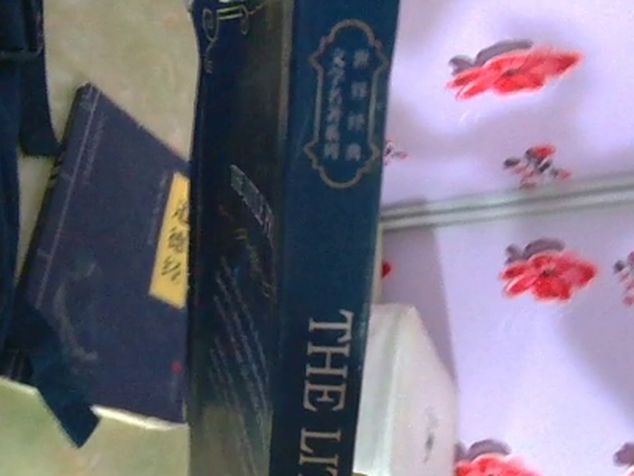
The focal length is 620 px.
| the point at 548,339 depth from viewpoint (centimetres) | 79.0 |
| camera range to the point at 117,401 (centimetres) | 34.9 |
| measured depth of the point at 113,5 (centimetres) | 41.3 |
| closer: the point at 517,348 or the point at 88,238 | point at 88,238 |
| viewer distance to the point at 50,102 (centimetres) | 35.1 |
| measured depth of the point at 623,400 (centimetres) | 73.4 |
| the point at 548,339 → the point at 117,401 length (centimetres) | 60.6 |
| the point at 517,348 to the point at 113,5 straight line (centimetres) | 63.2 |
